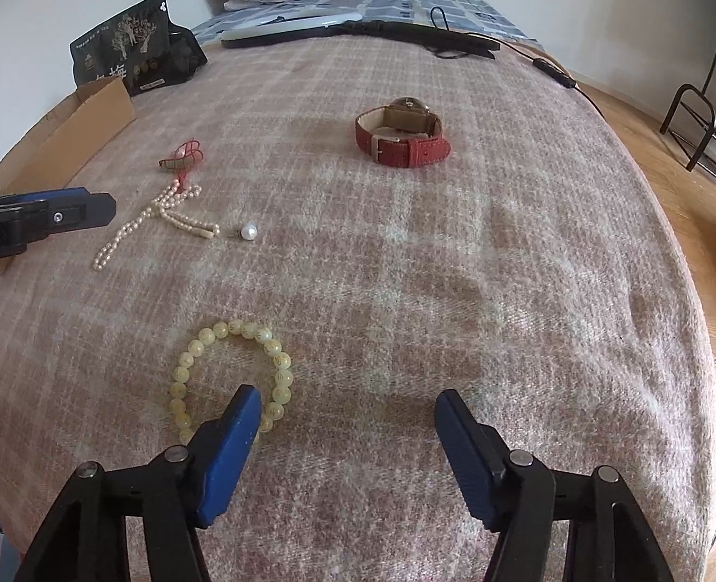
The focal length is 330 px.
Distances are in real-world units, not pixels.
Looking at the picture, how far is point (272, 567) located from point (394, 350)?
105mm

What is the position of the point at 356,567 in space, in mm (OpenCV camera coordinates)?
(1, 104, 90)

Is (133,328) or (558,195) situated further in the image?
(558,195)

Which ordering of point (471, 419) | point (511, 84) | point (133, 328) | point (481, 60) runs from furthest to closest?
point (481, 60) → point (511, 84) → point (133, 328) → point (471, 419)

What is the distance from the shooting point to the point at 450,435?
9.5 cm

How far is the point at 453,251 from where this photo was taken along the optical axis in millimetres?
162

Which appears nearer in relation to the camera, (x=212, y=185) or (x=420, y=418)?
(x=420, y=418)

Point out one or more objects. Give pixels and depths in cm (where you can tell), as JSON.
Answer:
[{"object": "yellow bead bracelet", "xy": [230, 376]}, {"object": "loose pearl", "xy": [248, 231], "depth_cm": 16.9}, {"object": "watch", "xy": [402, 135]}]

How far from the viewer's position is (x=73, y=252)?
17.7 cm

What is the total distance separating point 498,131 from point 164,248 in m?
0.256

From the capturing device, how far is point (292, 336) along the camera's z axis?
0.140m

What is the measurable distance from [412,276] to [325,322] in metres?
0.047

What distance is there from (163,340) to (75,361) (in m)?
0.071

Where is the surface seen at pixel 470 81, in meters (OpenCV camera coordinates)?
(0.120, -0.219, 0.276)

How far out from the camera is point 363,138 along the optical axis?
0.197 metres

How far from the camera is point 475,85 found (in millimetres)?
270

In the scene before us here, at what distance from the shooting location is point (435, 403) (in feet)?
0.375

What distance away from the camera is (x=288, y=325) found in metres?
0.144
